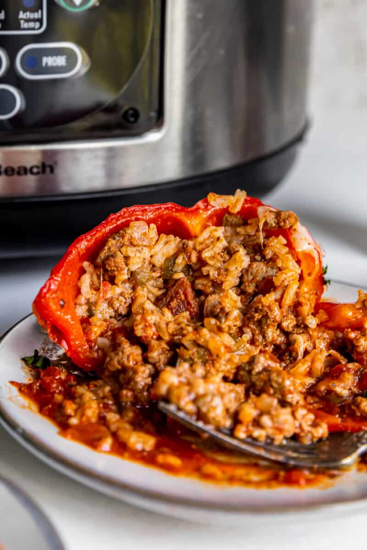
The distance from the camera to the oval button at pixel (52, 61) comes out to 380 mm.
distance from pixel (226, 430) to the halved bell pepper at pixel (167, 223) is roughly 80 mm
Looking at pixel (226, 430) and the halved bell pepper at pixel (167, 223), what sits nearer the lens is pixel (226, 430).
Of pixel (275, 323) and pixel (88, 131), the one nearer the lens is pixel (275, 323).
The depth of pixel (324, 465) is 291 mm.
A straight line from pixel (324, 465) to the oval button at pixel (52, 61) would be 177 mm long.
